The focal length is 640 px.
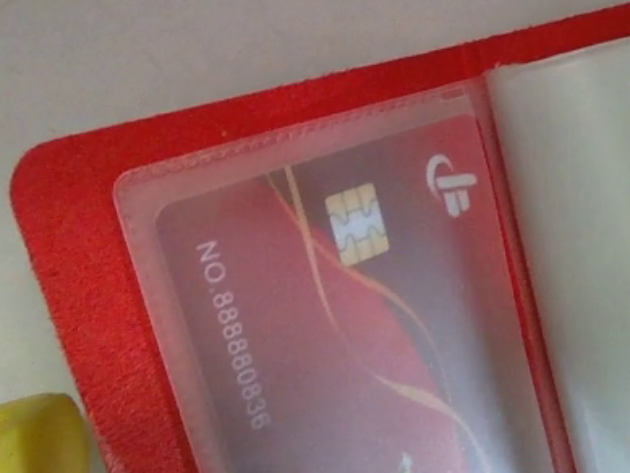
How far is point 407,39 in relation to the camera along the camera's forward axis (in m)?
0.108

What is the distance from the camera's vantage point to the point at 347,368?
10.7 cm

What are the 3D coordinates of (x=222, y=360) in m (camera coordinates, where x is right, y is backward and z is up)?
(-0.014, -0.103, -0.019)

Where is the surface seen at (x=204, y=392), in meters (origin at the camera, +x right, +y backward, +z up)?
(-0.017, -0.103, -0.024)

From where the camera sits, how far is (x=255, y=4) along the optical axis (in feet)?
0.347

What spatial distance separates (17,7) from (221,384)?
0.068 metres

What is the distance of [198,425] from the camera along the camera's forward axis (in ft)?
0.339

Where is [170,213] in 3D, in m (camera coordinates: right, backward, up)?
(-0.022, -0.100, 0.004)

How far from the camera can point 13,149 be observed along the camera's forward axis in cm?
10.8

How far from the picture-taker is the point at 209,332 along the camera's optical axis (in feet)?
0.334

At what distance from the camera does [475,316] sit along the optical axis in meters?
0.111

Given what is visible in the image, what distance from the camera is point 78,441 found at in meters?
0.101

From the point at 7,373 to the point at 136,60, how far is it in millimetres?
56

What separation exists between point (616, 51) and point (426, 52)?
1.40 inches

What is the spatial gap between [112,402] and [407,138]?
2.41 inches

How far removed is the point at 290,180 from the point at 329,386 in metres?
0.034

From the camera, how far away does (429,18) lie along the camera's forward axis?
10.7 cm
